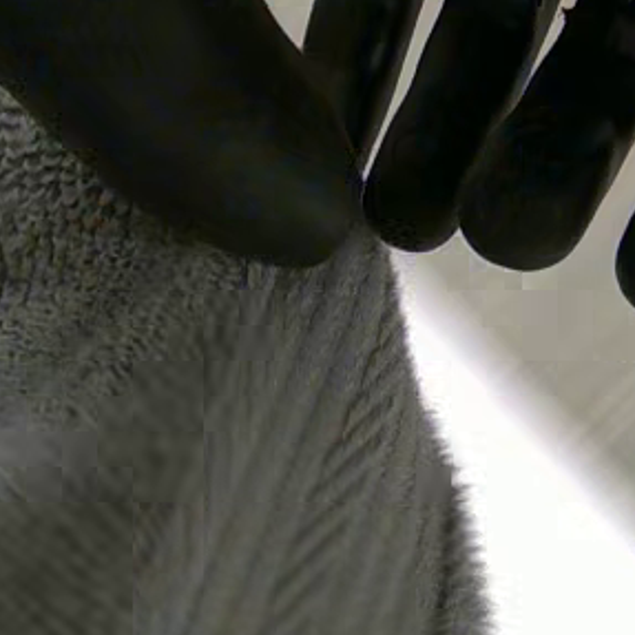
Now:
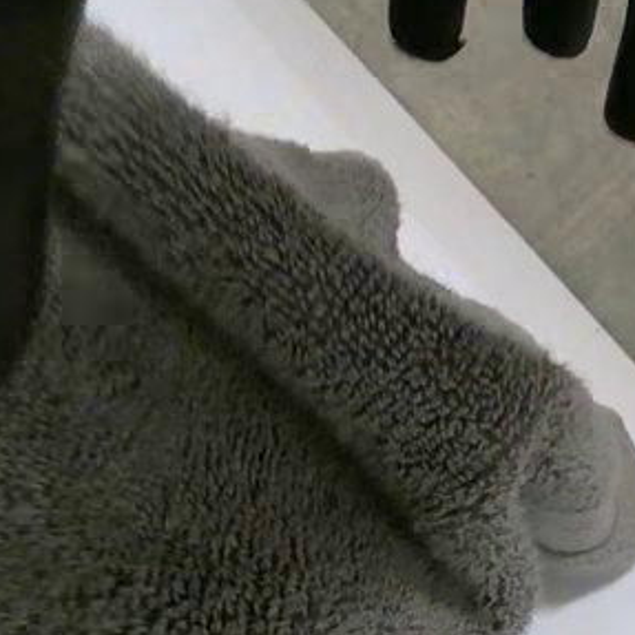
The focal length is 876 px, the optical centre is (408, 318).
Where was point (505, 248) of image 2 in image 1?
[536, 450]
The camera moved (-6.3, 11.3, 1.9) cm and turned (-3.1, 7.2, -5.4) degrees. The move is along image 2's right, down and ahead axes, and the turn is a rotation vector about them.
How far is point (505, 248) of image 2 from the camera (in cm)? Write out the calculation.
In image 1: (536, 450)
Lens distortion: small
Corrected for the turn = (536, 450) rotated by (3.1, -7.2, 5.4) degrees = (414, 407)
Shift in y = 407 - 248 = 159 px
Pixels from centre = 407 - 318 = 89 px
Depth = (focal length * move down - pixels from centre * move ahead) / shift = (876 * 11.3 - 89 * 1.9) / 159 = (9898.8 - 169.1) / 159 = 9729.7 / 159 = 61.2 cm
